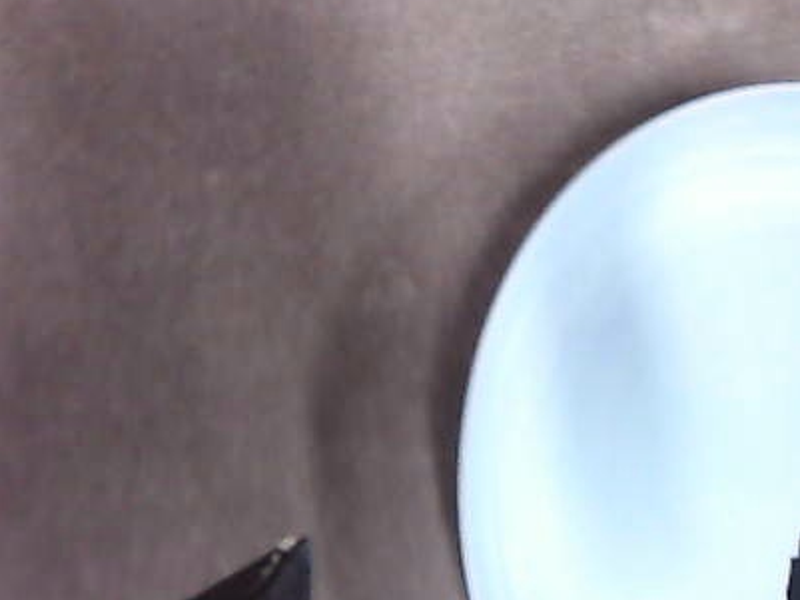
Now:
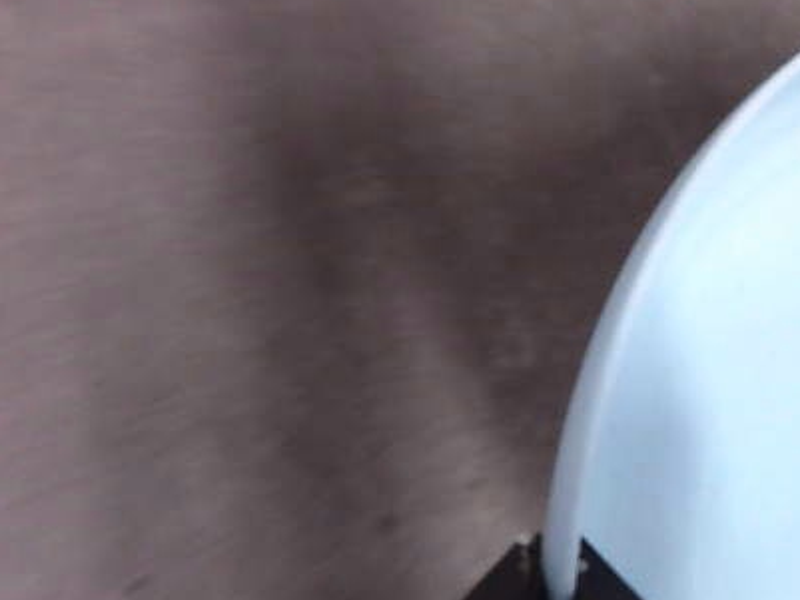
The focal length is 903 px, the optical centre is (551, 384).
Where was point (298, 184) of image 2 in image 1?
[283, 258]
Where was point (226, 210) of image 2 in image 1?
[170, 281]
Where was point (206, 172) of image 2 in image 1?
[147, 220]
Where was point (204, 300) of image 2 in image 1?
[118, 415]
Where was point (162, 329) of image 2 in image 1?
[45, 454]
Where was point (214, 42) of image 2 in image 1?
[184, 29]
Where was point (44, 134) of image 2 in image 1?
out of view
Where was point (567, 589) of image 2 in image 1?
on the gripper
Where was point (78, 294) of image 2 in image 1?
out of view
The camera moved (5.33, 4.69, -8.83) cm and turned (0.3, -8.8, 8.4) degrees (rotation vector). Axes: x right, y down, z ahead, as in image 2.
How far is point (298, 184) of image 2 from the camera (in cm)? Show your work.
Match in image 1: (283, 258)
Lens distortion: small
Corrected for the turn = (283, 258) rotated by (-0.3, 8.8, -8.4) degrees = (414, 296)
Disparity in x = 414 − 298 = 116 px
Pixels from centre = 414 − 551 = -137 px
Depth = (focal length × move right − pixels from centre × move ahead) ÷ disparity = (903 × 5.33 − (-137) × (-8.83)) ÷ 116 = (4812.99 − 1209.71) ÷ 116 = 3603.28 ÷ 116 = 31.1 cm
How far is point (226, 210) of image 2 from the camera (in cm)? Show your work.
Match in image 1: (170, 281)
Lens distortion: small
Corrected for the turn = (170, 281) rotated by (-0.3, 8.8, -8.4) degrees = (314, 335)
Disparity in y = 335 − 210 = 125 px
Pixels from centre = 335 − 384 = -49 px
Depth = (focal length × move down − pixels from centre × move ahead) ÷ disparity = (903 × 4.69 − (-49) × (-8.83)) ÷ 125 = (4235.07 − 432.67) ÷ 125 = 3802.4 ÷ 125 = 30.4 cm
